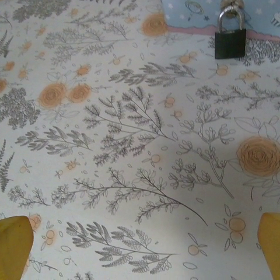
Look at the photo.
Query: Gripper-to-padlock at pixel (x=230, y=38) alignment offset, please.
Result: 9.5 cm to the right, 6.8 cm up
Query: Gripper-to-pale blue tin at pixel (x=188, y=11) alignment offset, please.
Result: 5.3 cm to the right, 9.6 cm up
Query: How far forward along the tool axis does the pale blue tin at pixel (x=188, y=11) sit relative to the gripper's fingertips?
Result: ~23.0 cm
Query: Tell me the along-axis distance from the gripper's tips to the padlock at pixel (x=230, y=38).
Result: ~19.7 cm
